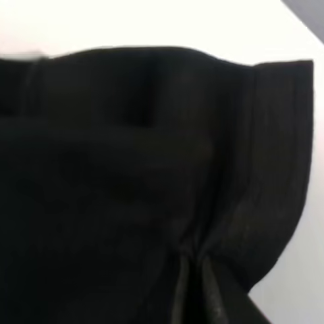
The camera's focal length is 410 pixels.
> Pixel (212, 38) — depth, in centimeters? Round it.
28 cm
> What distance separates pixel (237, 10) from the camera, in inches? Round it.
12 in
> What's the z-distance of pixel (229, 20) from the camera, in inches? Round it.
11 in
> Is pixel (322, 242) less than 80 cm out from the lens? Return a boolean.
true
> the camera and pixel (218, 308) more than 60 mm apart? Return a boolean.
true
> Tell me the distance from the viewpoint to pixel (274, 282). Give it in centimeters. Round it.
31 cm
